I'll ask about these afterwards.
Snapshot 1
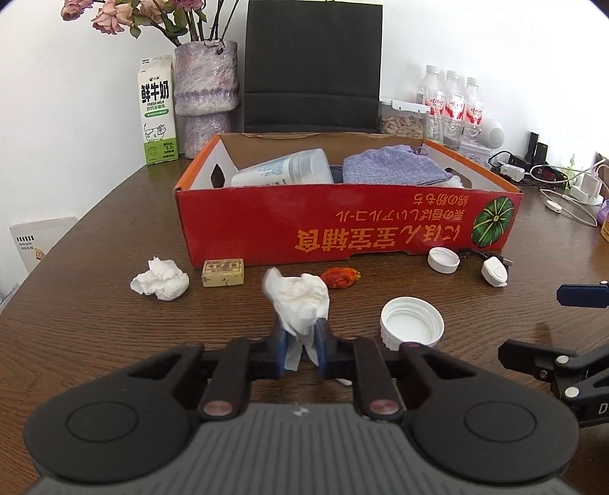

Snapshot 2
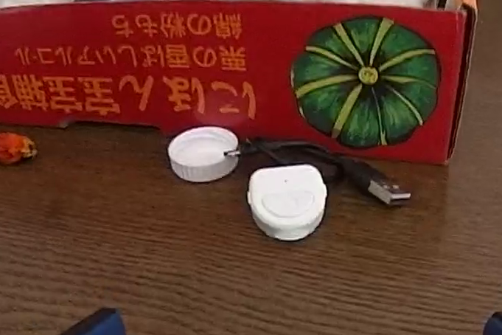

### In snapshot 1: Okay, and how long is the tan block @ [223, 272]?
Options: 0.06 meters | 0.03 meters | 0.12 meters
0.03 meters

